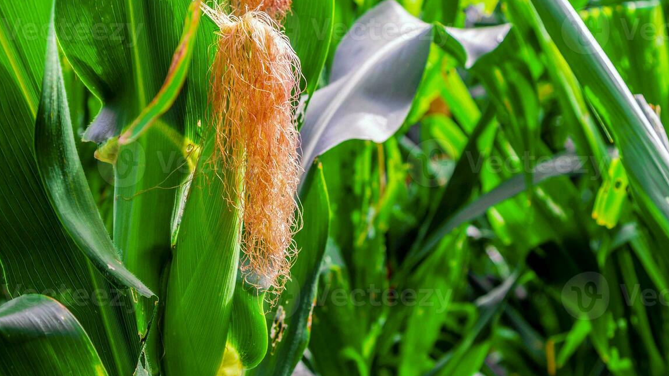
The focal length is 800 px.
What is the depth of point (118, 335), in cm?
42.8
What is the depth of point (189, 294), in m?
0.399
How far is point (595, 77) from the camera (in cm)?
42.6
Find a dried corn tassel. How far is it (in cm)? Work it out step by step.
Position in the image: (260, 135)
Edges: (249, 14), (278, 289)
Size in the image = sqrt((278 - 249)^2 + (289 - 14)^2) = 277 px
Real size ≈ 14.5 cm
Distance = focal length * real size / size in the image = 800 * 14.5 / 277 = 41.9 cm
